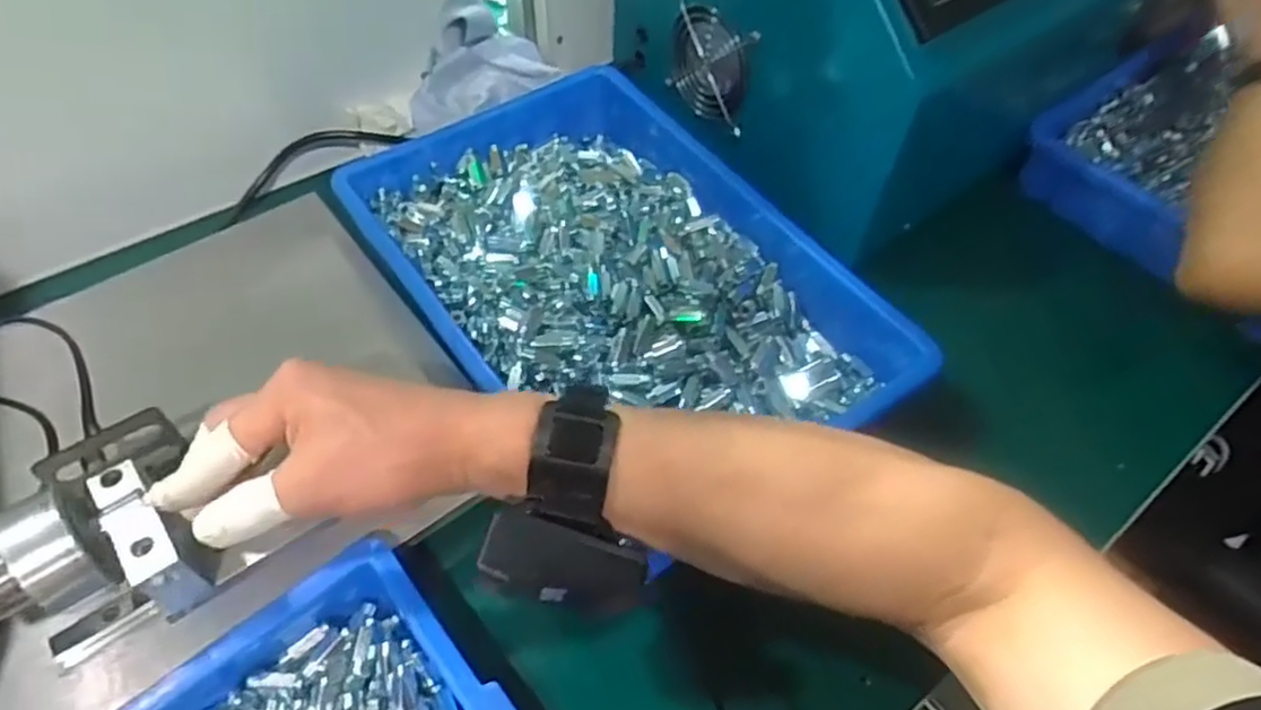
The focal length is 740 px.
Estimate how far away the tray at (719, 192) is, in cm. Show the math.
Opposite edges: (334, 173), (941, 364)
True size ≈ 43.6 cm
Size in the image = √((941 - 334)² + (364 - 173)²) = 636 px
Depth = focal length × true size / size in the image = 740 × 43.6 / 636 = 50.7 cm
